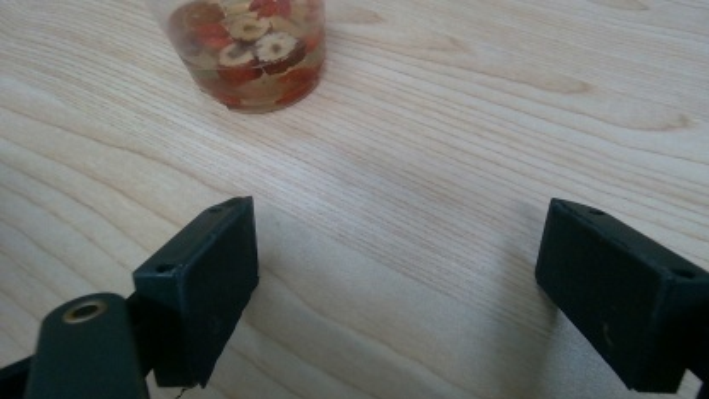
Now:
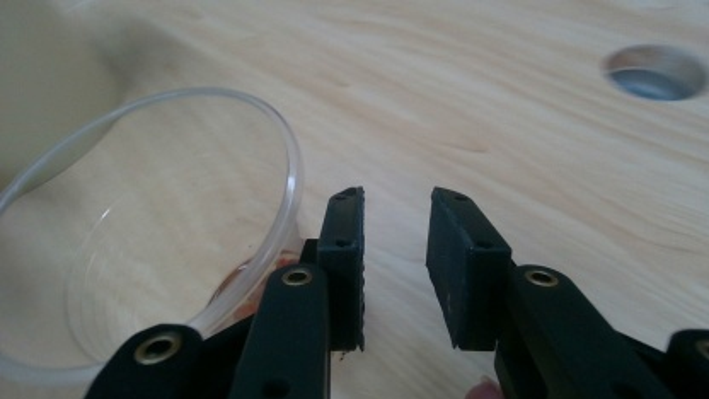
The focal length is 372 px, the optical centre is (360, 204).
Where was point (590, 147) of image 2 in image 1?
out of view
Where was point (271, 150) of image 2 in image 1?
out of view
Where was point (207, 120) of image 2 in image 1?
out of view
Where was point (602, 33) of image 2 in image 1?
out of view
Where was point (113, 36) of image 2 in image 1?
out of view
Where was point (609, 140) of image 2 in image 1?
out of view
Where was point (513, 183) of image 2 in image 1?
out of view
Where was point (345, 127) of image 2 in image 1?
out of view
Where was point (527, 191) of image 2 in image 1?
out of view
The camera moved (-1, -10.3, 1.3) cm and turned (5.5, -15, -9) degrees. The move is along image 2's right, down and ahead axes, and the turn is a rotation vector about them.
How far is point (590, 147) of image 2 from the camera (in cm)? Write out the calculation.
Same point in image 1: out of view, so can't triangulate
Depth: about 18.1 cm
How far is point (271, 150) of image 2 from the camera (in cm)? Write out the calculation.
Same point in image 1: out of view, so can't triangulate
Depth: about 21.3 cm
